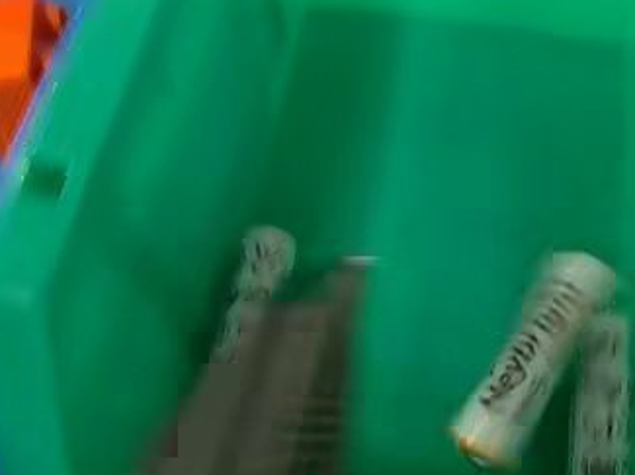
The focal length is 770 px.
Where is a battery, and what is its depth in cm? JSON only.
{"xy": [495, 425], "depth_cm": 18.8}
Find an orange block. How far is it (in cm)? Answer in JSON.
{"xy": [4, 32], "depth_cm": 19.4}
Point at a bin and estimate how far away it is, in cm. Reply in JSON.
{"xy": [385, 28], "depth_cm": 27.6}
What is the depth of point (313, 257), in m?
0.23
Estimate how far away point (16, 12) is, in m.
0.20
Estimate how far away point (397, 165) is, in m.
0.25
